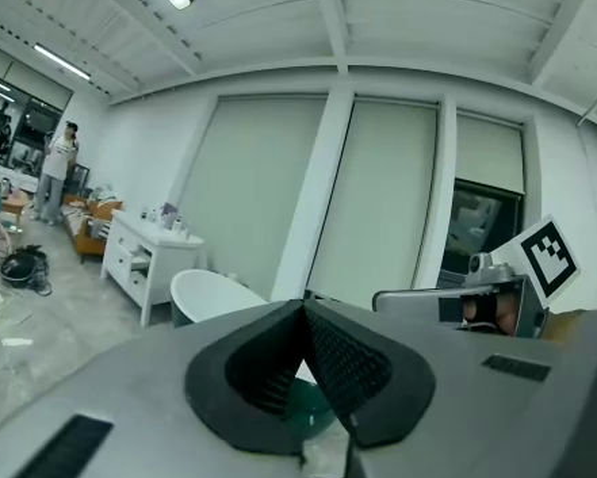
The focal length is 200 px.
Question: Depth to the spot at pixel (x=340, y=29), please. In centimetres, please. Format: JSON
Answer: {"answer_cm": 105.4}

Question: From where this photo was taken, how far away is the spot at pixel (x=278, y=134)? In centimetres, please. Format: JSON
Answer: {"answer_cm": 190.9}

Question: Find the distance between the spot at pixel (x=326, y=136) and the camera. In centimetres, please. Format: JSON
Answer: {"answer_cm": 156.2}

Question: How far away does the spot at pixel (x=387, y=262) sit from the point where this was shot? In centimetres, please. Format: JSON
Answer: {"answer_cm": 153.1}

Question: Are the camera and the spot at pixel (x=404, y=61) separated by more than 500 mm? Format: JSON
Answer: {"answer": true}

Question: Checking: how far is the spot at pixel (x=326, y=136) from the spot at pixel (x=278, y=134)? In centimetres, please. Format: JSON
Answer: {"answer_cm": 60.8}

